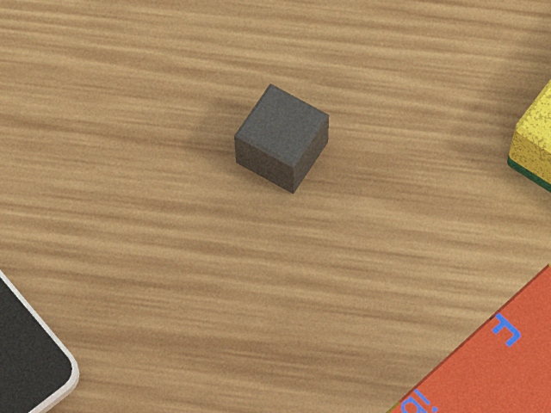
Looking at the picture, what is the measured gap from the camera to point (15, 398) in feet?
2.281

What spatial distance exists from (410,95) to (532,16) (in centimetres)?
6.5

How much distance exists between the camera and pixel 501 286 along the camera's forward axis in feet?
2.365

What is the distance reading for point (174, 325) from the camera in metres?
0.715

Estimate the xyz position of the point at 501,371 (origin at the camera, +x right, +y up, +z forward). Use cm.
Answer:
(4.9, -3.6, 39.9)

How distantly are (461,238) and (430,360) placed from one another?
2.09 inches

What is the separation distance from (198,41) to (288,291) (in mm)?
119

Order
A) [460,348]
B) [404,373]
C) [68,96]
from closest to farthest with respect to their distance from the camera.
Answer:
[460,348]
[404,373]
[68,96]

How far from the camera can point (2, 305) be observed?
71.1 cm

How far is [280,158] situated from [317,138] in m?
0.020

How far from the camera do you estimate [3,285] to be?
71.4cm

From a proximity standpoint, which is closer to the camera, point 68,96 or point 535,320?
point 535,320

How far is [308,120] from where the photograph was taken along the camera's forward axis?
72.1 centimetres

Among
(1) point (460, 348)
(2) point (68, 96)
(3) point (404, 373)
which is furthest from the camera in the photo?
(2) point (68, 96)

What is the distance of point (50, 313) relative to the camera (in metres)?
0.718

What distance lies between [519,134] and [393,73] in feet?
0.235

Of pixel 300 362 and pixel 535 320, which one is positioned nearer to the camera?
pixel 535 320

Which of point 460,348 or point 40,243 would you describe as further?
point 40,243

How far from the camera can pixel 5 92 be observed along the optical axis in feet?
2.488

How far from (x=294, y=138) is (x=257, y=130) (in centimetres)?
1.5

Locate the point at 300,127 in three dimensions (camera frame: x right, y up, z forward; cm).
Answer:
(1.0, 3.1, 72.0)

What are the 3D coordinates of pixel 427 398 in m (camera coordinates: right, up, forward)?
(0.033, -0.042, 0.397)

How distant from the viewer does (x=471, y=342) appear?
40.2cm
